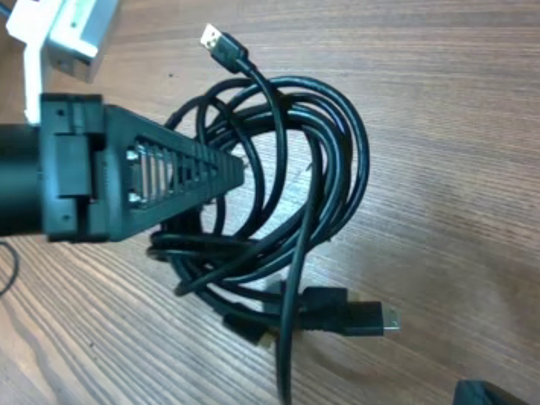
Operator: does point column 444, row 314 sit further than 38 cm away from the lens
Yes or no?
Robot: No
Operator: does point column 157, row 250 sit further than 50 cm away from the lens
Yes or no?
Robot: No
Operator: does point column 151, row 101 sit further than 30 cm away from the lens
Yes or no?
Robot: Yes
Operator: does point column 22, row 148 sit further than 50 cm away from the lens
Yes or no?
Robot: No
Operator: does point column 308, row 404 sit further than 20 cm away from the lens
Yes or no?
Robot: Yes
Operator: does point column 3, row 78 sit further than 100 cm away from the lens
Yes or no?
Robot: No
